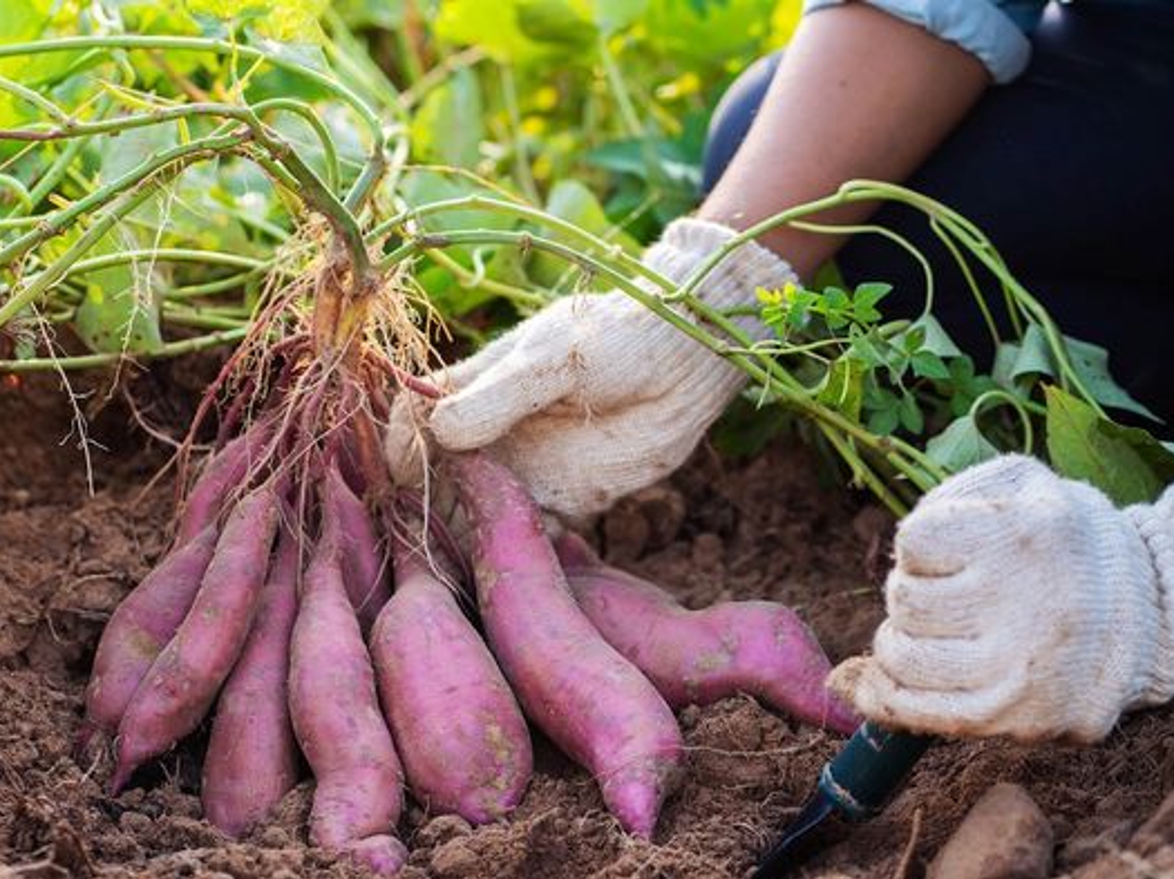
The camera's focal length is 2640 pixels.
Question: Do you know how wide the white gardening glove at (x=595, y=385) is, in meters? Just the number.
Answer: 0.086

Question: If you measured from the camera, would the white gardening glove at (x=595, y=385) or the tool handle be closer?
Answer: tool handle

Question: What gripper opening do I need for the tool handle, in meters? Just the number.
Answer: 0.025

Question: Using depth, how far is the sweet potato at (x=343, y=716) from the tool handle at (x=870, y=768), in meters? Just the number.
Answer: 0.203

